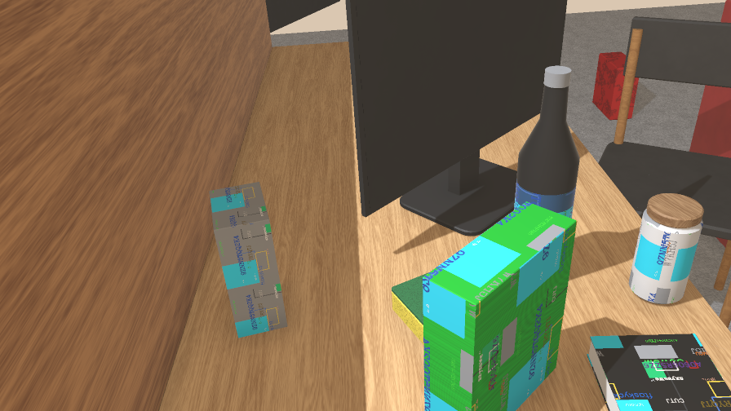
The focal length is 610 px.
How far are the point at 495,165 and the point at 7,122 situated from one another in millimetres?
857

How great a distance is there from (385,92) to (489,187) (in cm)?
34.5

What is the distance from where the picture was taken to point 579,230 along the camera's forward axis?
96.0 centimetres

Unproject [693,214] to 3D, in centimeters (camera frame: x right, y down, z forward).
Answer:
(39.8, 1.1, 73.7)

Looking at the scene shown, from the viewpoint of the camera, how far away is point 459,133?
3.183 feet

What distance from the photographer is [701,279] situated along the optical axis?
80.42 inches

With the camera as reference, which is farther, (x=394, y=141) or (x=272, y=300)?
(x=394, y=141)

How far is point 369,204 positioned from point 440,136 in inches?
6.56

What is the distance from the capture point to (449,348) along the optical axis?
0.566 m

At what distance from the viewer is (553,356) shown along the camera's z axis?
0.702m

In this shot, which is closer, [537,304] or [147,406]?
[537,304]

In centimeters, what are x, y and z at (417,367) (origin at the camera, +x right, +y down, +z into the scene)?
(6.3, 19.6, 73.7)

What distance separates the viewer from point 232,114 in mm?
1250

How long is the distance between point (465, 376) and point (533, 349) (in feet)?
0.391

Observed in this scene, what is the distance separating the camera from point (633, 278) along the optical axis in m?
0.815

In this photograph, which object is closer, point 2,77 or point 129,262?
point 2,77

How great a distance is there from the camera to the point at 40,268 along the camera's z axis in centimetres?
47.9
